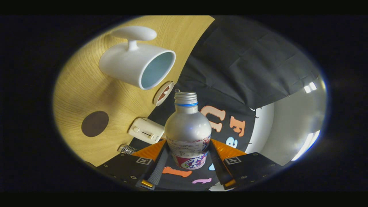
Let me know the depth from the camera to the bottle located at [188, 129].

~4.0 inches

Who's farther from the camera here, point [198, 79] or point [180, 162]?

point [198, 79]

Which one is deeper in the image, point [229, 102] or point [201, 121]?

point [229, 102]

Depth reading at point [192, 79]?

~36.6 inches

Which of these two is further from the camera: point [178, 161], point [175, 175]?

point [175, 175]

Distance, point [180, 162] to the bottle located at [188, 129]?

~2.8 inches

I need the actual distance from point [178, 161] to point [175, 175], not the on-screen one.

~31.3 inches

